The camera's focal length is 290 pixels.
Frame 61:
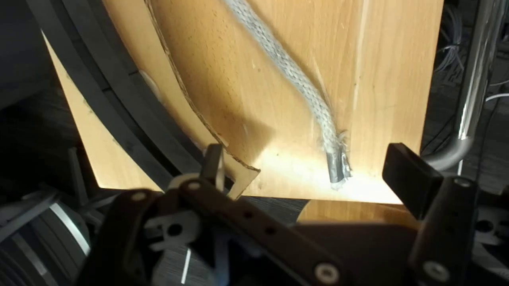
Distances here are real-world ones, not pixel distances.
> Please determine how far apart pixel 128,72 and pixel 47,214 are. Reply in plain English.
In the real scene, pixel 128,72 and pixel 47,214 are separated by 1.724m, point to point.
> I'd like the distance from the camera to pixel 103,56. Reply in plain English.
The distance between the camera and pixel 103,56 comes out to 0.315m.
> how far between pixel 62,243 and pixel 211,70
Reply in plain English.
Pixel 211,70 lies at a distance from pixel 62,243 of about 1.763m.
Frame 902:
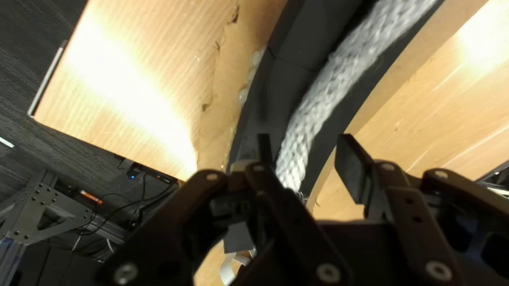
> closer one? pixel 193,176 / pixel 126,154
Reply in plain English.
Between pixel 193,176 and pixel 126,154, the one closer to the camera is pixel 193,176.
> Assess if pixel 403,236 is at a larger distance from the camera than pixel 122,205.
no
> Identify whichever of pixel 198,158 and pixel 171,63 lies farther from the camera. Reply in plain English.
Between pixel 198,158 and pixel 171,63, the more distant from the lens is pixel 198,158.
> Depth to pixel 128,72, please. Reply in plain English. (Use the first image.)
The range from the camera to pixel 128,72 is 0.318m.
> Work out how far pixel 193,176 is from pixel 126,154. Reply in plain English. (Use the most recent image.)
The distance separating pixel 193,176 and pixel 126,154 is roughly 0.170m.
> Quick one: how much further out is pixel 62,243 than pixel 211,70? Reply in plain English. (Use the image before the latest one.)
The depth gap between pixel 211,70 and the farther pixel 62,243 is 1.275m.
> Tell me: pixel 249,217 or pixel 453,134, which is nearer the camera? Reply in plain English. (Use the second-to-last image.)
Out of pixel 249,217 and pixel 453,134, closest to the camera is pixel 249,217.
